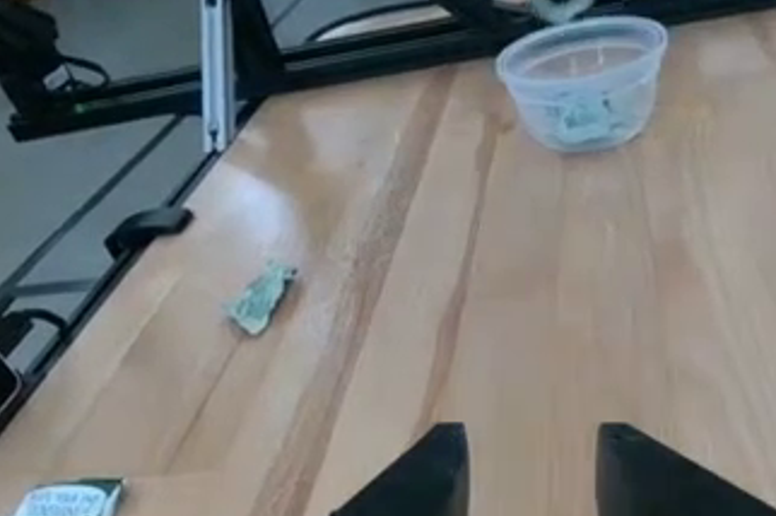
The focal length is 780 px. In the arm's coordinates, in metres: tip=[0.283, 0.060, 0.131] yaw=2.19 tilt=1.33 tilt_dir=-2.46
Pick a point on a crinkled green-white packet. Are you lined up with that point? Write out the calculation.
Crinkled green-white packet: pixel (66, 512)
Spot straight below the gripper: below the image
Gap right in the image: about -0.205 m
Gap up in the image: about 0.138 m
Image right, in the arm's axes = (cos(yaw), sin(yaw)) = (cos(2.19), sin(2.19)) = (-0.580, 0.814)
Image up, in the arm's axes = (-sin(yaw), cos(yaw)) = (-0.814, -0.580)
Move = gap right * image right + gap up * image up = -0.205 * (-0.580, 0.814) + 0.138 * (-0.814, -0.580) = (0.007, -0.247) m
Goal = tip + move = (0.283, 0.060) + (0.007, -0.247) = (0.290, -0.187) m
Distance to move = sqrt(0.007^2 + (-0.247)^2) = 0.247 m
Lined up (within 0.02 m)? 0.247 >= 0.02, so no
